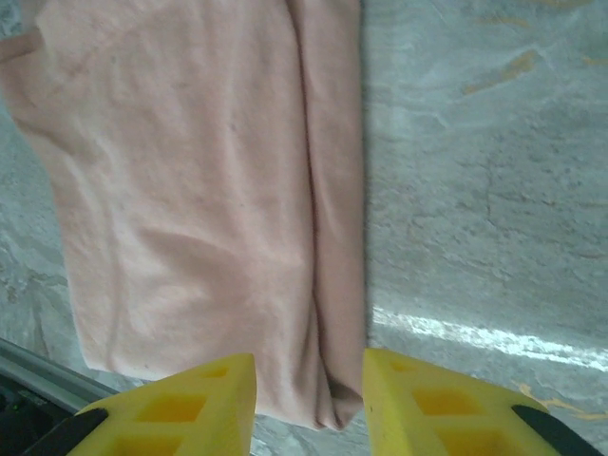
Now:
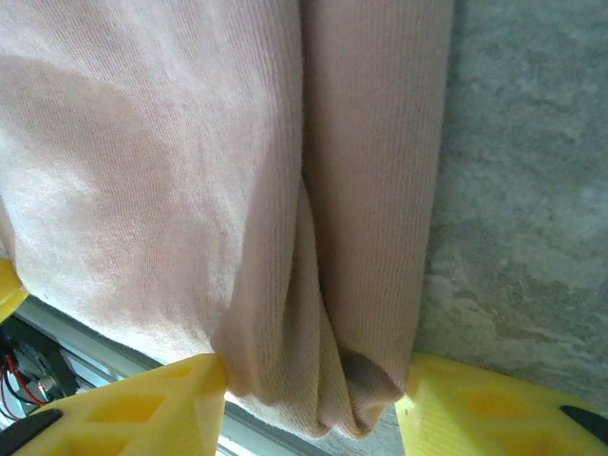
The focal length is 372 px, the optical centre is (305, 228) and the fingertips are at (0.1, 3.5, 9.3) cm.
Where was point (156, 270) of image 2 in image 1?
[233, 339]
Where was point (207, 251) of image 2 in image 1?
[264, 327]
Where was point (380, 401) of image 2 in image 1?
[347, 405]
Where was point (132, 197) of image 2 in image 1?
[226, 301]
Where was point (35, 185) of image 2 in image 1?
[172, 294]
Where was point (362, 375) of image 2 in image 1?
[337, 390]
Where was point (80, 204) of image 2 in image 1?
[196, 304]
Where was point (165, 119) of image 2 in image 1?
[249, 267]
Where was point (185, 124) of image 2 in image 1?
[260, 268]
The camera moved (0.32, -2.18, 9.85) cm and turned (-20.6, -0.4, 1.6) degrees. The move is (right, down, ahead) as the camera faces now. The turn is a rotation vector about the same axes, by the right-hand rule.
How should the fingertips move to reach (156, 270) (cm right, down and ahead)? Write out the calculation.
Same point in image 1: (233, 339)
Lens distortion: small
With the camera's turn undone = (233, 339) rotated by (20.6, 0.4, -1.6) degrees = (240, 204)
Disparity in x = 240 − 156 = 84 px
Pixels from centre = 240 − 305 = -65 px
Depth = (focal length × move right − pixels from centre × move ahead) ÷ disparity = (372 × 0.32 − (-65) × 9.85) ÷ 84 = (119.04 − (-640.25)) ÷ 84 = 759.29 ÷ 84 = 9.0 cm
Right of the camera = (x − centre x) × depth ÷ focal length = (156 − 305) × 9.0 ÷ 372 = -3.6 cm
Down from the camera = (y − centre y) × depth ÷ focal length = (270 − 228) × 9.0 ÷ 372 = 1.0 cm
Offset = (right, down, depth) − fingertips = (-3.6, 1.0, 9.0) − (0.1, 3.5, 9.3) = (-3.7, -2.5, -0.3) cm
Between the fingers? no
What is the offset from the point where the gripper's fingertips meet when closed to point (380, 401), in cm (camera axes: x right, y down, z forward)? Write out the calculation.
Same point in image 1: (347, 405)
Lens distortion: small
With the camera's turn undone = (347, 405) rotated by (20.6, 0.4, -1.6) degrees = (348, 259)
Disparity in y = 259 − 401 = -142 px
Pixels from centre = 259 − 228 = 31 px
Depth = (focal length × move down − pixels from centre × move ahead) ÷ disparity = (372 × (-2.18) − 31 × 9.85) ÷ (-142) = (-810.96 − 305.35) ÷ (-142) = -1116.31 ÷ (-142) = 7.9 cm
Right of the camera = (x − centre x) × depth ÷ focal length = (380 − 305) × 7.9 ÷ 372 = 1.6 cm
Down from the camera = (y − centre y) × depth ÷ focal length = (401 − 228) × 7.9 ÷ 372 = 3.7 cm
Offset = (right, down, depth) − fingertips = (1.6, 3.7, 7.9) − (0.1, 3.5, 9.3) = (1.5, 0.2, -1.4) cm
Between the fingers? yes
